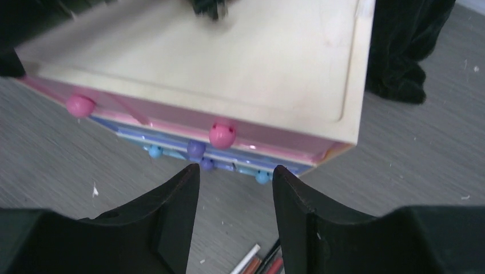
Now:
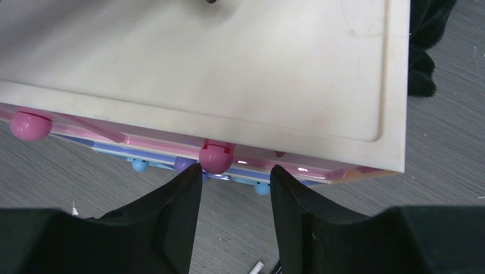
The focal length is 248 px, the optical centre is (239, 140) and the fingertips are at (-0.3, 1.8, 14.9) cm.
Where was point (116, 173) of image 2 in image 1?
[133, 159]
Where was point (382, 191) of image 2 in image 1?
[372, 187]
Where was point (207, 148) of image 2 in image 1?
[215, 127]
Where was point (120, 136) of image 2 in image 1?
[146, 120]
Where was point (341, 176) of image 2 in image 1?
[321, 157]
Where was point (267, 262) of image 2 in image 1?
[264, 246]
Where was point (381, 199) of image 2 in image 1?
[371, 195]
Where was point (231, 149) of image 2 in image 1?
[234, 130]
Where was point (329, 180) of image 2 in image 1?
[314, 163]
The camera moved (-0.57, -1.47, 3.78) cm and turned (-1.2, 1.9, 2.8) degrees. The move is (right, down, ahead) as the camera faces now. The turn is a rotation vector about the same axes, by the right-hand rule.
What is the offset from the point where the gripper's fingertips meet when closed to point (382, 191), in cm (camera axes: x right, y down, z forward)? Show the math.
Same point in image 1: (372, 187)
Lens distortion: small
With the camera's turn undone = (372, 187) rotated by (1.2, -1.9, -2.8) degrees = (363, 175)
Disparity in x = 363 - 382 = -19 px
Pixels from centre = 363 - 239 = 124 px
Depth = (focal length × move right - pixels from centre × move ahead) / disparity = (248 × (-0.57) - 124 × 3.78) / (-19) = (-141.36 - 468.72) / (-19) = -610.08 / (-19) = 32.1 cm
Right of the camera ≈ 18.7 cm
Down from the camera ≈ 6.7 cm
Offset = (right, down, depth) - fingertips = (18.7, 6.7, 32.1) - (-0.3, 1.8, 14.9) = (19.0, 4.9, 17.2) cm
If I closed now, would that point be between the fingertips? no
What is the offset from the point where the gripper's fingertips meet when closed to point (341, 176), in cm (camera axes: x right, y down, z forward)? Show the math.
Same point in image 1: (321, 157)
Lens distortion: small
With the camera's turn undone = (321, 157) rotated by (1.2, -1.9, -2.8) degrees = (312, 148)
Disparity in x = 312 - 341 = -29 px
Pixels from centre = 312 - 239 = 73 px
Depth = (focal length × move right - pixels from centre × move ahead) / disparity = (248 × (-0.57) - 73 × 3.78) / (-29) = (-141.36 - 275.94) / (-29) = -417.3 / (-29) = 14.4 cm
Right of the camera = (x - centre x) × depth / focal length = (341 - 239) × 14.4 / 248 = 5.9 cm
Down from the camera = (y - centre y) × depth / focal length = (176 - 140) × 14.4 / 248 = 2.1 cm
Offset = (right, down, depth) - fingertips = (5.9, 2.1, 14.4) - (-0.3, 1.8, 14.9) = (6.2, 0.3, -0.5) cm
If I closed now, would that point be between the fingertips? no
